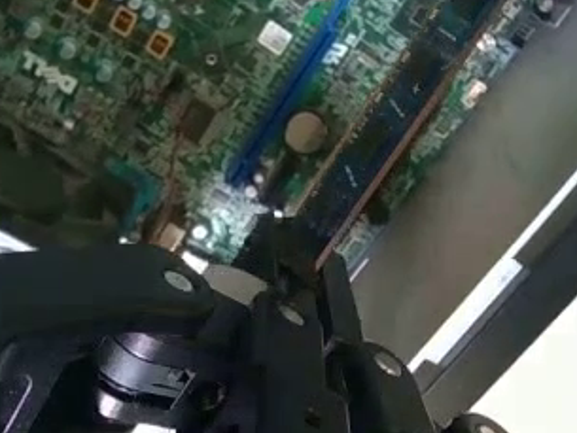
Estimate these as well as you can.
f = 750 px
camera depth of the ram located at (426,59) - 0.154 m
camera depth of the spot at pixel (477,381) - 0.252 m
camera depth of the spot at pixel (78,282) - 0.097 m
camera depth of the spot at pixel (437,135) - 0.380 m
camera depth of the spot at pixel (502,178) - 0.321 m
